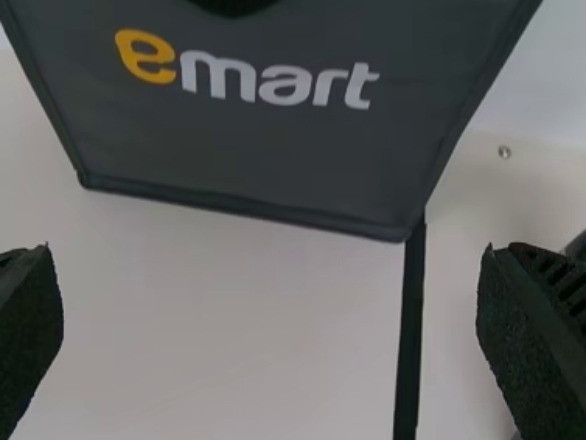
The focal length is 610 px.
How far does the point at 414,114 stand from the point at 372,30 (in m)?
0.080

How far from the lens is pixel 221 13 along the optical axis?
0.303m

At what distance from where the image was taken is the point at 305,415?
0.467m

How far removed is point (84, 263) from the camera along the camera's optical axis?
507 mm

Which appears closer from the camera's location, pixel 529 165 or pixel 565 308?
pixel 565 308

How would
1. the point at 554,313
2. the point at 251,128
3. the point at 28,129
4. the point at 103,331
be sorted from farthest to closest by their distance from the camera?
the point at 28,129
the point at 103,331
the point at 251,128
the point at 554,313

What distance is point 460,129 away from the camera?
394 millimetres

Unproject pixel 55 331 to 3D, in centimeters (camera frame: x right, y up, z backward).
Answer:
(-4.4, -2.1, -11.4)

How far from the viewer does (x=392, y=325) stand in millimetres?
506

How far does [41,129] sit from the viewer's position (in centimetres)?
56.2

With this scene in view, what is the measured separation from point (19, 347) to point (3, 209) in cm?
46.9

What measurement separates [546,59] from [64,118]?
391mm

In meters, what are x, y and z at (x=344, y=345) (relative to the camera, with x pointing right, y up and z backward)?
(0.042, -0.102, -0.494)

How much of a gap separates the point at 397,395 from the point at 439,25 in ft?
0.960

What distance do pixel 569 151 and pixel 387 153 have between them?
284 millimetres

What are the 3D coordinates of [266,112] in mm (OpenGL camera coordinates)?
(-17, 68, -388)

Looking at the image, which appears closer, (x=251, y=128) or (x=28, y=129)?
(x=251, y=128)

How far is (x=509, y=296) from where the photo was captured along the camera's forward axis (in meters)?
0.099

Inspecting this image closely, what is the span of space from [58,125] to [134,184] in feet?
0.284

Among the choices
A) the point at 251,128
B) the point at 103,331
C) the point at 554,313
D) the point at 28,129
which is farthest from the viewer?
the point at 28,129

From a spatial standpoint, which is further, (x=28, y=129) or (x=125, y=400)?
(x=28, y=129)

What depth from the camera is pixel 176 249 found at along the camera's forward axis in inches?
20.49

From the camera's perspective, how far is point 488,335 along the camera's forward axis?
111 millimetres
